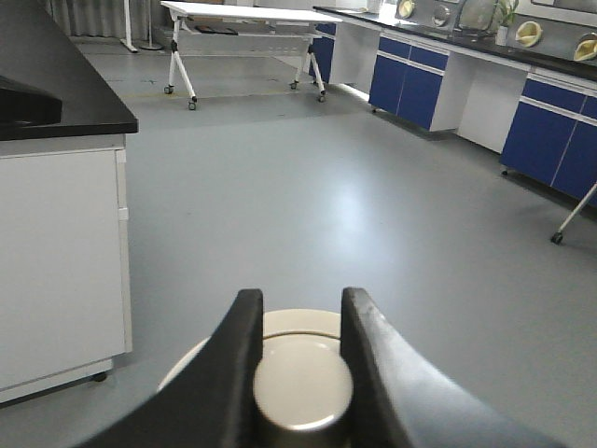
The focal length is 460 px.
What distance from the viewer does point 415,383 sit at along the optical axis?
77 millimetres

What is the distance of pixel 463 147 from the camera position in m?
3.67

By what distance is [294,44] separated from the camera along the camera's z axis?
426.4cm

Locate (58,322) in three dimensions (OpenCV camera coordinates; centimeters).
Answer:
(-59.6, 29.0, 116.3)

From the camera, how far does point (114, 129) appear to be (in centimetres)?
101.5

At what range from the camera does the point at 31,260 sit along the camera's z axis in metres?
1.06

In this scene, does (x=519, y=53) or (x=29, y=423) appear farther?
(x=519, y=53)

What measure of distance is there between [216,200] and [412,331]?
120.4 centimetres

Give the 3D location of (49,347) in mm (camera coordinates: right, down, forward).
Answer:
(-628, 359, 1184)

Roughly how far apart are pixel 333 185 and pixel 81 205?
5.960 ft

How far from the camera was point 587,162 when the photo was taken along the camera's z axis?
2.67m

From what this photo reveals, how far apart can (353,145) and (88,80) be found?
2.35m

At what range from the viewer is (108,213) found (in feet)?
3.61

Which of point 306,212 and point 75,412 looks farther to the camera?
point 306,212

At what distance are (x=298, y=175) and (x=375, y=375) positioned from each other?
2732 millimetres

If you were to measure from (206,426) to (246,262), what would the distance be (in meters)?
1.89

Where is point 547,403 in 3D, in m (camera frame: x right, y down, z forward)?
(0.779, 0.614, 1.444)

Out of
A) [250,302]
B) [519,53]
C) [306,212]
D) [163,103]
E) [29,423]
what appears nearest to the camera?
[250,302]

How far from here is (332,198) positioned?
257.5 centimetres

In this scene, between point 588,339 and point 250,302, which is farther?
point 588,339

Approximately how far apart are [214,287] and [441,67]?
101.30 inches

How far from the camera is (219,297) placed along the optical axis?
1716mm

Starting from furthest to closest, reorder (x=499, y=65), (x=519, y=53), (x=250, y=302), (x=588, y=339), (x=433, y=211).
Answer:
(x=499, y=65), (x=519, y=53), (x=433, y=211), (x=588, y=339), (x=250, y=302)
